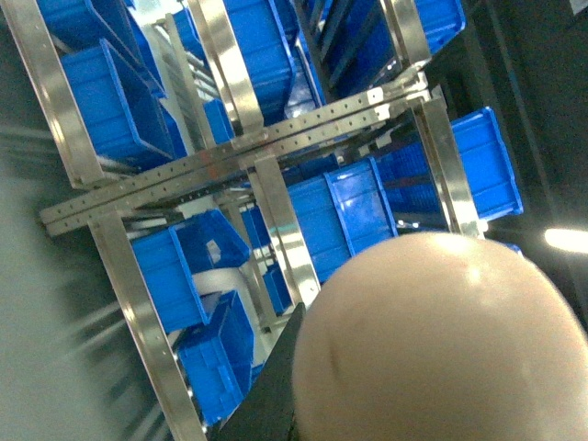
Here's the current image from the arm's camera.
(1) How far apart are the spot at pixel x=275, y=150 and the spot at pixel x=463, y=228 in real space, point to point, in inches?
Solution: Roughly 27.2in
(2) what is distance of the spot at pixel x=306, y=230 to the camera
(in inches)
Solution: Roughly 49.9in
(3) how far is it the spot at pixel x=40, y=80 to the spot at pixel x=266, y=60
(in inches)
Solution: Roughly 29.0in
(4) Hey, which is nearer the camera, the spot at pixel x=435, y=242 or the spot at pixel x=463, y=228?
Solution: The spot at pixel x=435, y=242
